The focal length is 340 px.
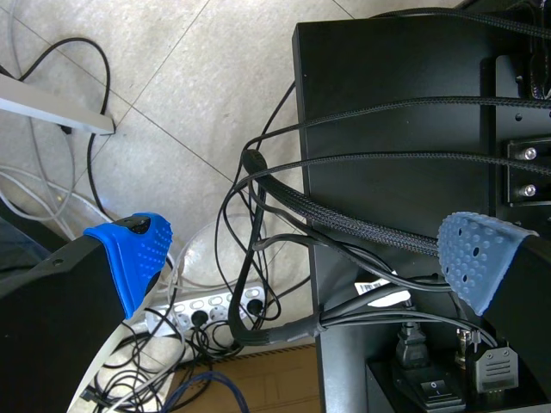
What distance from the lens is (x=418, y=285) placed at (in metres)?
0.249

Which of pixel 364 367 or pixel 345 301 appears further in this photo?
pixel 364 367

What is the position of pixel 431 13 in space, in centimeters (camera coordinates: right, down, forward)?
(11.9, -15.6, 26.1)

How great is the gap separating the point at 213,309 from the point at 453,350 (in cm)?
58.8

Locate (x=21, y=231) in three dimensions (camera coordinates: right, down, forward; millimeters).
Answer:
(-568, 39, 741)

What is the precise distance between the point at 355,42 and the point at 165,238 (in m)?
0.235

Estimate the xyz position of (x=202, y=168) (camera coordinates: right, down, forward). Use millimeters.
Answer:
(-182, -109, 815)

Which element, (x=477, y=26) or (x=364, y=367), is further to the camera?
(x=364, y=367)

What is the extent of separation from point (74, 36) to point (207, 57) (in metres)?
0.298

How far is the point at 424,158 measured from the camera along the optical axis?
11.17 inches

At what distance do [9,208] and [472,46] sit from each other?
0.940 meters

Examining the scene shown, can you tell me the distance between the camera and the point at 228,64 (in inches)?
30.90

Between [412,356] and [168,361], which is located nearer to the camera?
[412,356]

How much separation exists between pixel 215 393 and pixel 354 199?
61.8 centimetres

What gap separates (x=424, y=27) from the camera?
269 mm

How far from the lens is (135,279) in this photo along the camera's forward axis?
0.096 meters

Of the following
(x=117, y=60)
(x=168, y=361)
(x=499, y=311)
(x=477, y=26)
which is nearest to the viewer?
(x=499, y=311)

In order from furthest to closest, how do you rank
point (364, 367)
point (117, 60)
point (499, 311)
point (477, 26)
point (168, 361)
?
point (168, 361) → point (117, 60) → point (364, 367) → point (477, 26) → point (499, 311)

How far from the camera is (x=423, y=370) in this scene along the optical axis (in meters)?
0.272

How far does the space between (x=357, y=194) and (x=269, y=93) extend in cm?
58.9

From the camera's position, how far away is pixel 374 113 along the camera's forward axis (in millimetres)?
275

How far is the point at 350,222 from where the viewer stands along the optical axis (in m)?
0.264

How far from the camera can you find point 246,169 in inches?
13.74
